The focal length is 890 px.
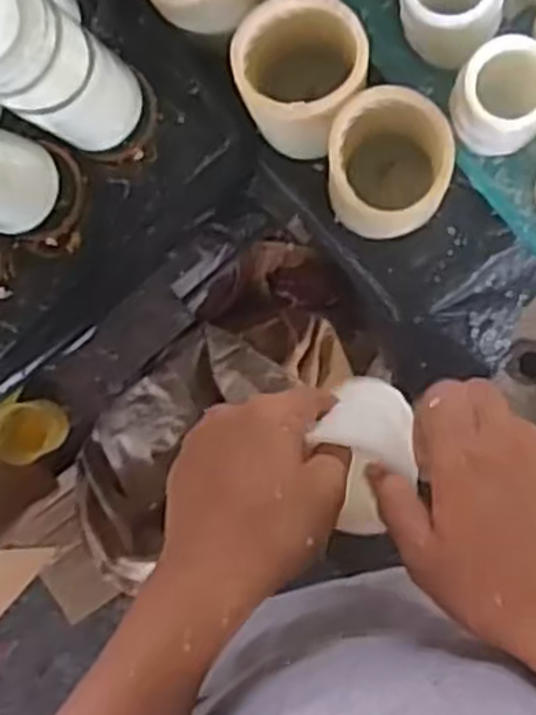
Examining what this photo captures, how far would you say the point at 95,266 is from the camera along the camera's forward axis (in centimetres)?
67.7

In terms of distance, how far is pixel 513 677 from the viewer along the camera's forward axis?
0.401 metres

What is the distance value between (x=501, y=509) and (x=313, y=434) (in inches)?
4.35

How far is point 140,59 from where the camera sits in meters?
0.646

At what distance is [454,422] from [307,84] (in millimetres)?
343

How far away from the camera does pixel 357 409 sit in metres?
0.504

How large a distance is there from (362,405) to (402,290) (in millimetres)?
195

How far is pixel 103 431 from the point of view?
116.2 centimetres

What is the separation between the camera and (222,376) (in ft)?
3.661

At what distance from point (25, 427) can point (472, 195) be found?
0.660 meters

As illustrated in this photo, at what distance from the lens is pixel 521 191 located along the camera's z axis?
0.658 meters

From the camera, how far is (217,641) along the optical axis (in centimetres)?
41.0

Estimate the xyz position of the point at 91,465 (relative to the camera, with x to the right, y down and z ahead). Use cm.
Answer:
(-23.6, 14.4, 120.8)

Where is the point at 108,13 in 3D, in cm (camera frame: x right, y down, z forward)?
(-11.4, -24.7, 64.0)

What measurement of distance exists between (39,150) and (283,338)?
62.6 centimetres

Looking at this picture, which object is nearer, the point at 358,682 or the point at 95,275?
the point at 358,682

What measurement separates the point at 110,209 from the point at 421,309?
9.65 inches

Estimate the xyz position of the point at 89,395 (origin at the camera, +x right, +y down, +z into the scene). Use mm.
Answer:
(-226, 48, 1144)

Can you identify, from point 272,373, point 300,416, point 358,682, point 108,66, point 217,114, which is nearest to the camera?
point 358,682

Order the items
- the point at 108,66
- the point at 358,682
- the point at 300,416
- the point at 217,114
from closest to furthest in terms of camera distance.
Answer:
the point at 358,682 → the point at 300,416 → the point at 108,66 → the point at 217,114

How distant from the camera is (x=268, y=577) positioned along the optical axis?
425mm
